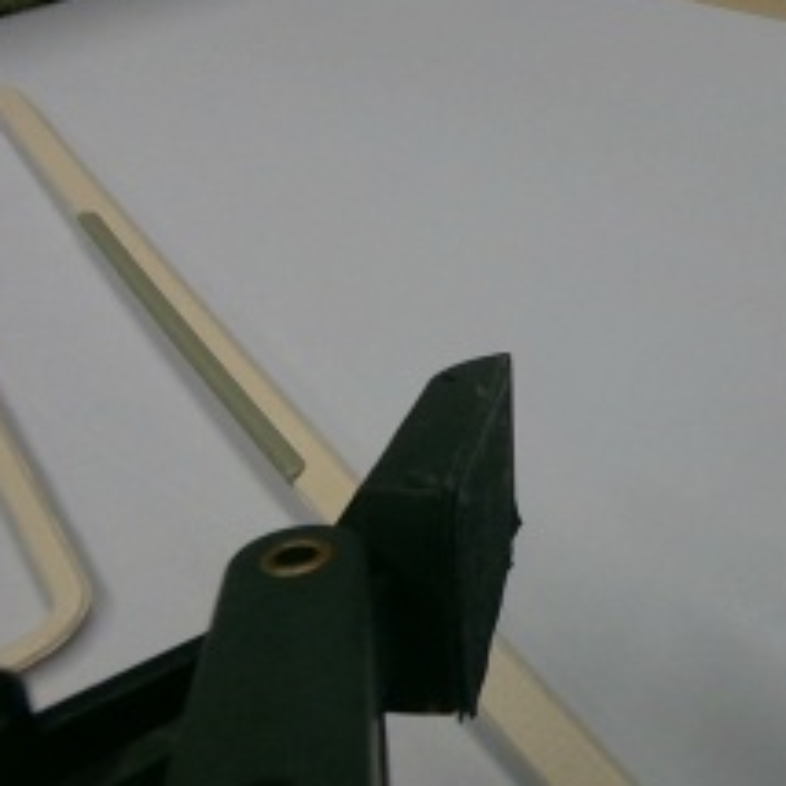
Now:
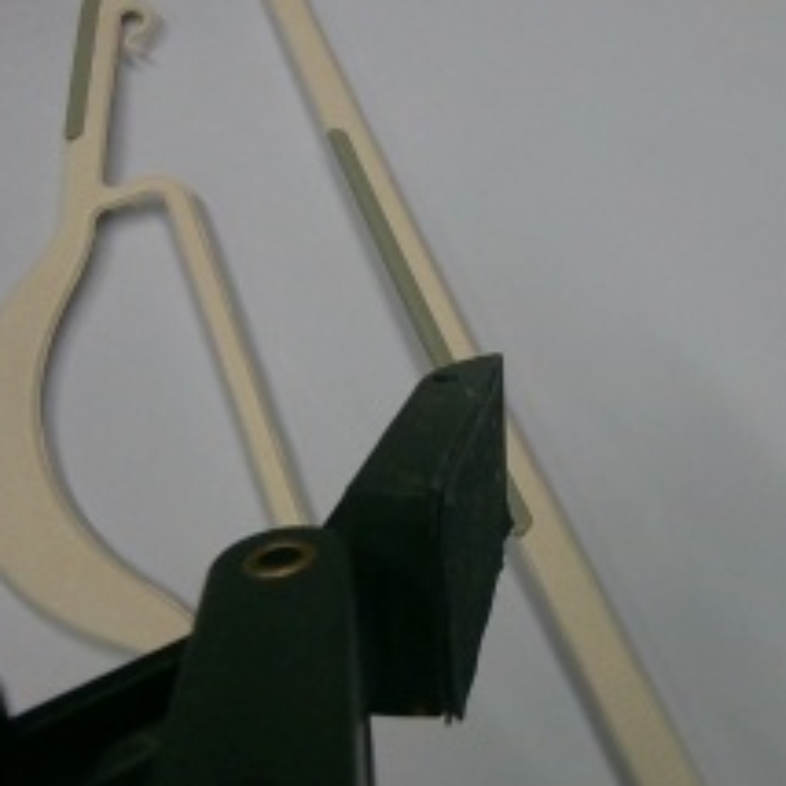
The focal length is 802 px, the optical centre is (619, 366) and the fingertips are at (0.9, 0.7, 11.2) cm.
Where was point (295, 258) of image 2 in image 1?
[48, 322]
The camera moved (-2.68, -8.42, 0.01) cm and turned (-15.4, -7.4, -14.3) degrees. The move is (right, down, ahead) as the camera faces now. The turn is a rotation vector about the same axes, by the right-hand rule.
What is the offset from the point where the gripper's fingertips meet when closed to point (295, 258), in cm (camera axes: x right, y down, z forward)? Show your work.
In image 1: (48, 322)
Lens distortion: small
Corrected for the turn = (48, 322) rotated by (15.4, 7.4, 14.3) degrees = (211, -19)
Parallax in y = -19 - 258 = -277 px
Pixels from centre = -19 - 366 = -385 px
Depth = (focal length × move down - pixels from centre × move ahead) / parallax = (802 × (-8.42) - (-385) × 0.01) / (-277) = (-6752.84 - (-3.85)) / (-277) = -6748.99 / (-277) = 24.4 cm
Right of the camera = (x - centre x) × depth / focal length = (295 - 619) × 24.4 / 802 = -9.9 cm
Down from the camera = (y - centre y) × depth / focal length = (258 - 366) × 24.4 / 802 = -3.3 cm
Offset = (right, down, depth) - fingertips = (-9.9, -3.3, 24.4) - (0.9, 0.7, 11.2) = (-10.8, -4.0, 13.2) cm
Between the fingers? no
